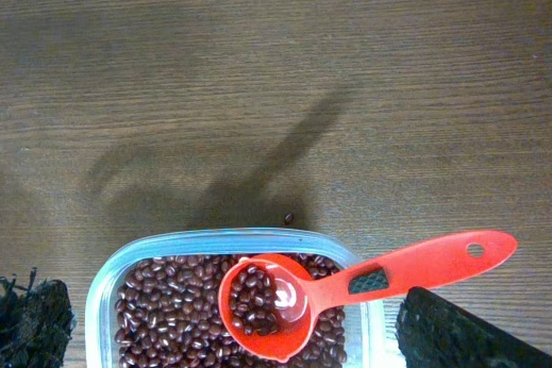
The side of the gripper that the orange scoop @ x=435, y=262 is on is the right.
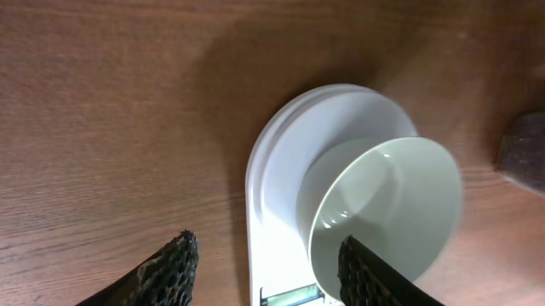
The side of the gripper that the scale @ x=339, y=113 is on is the right.
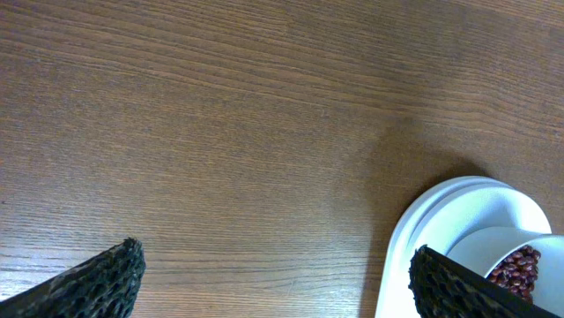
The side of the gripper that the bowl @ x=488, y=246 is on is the right.
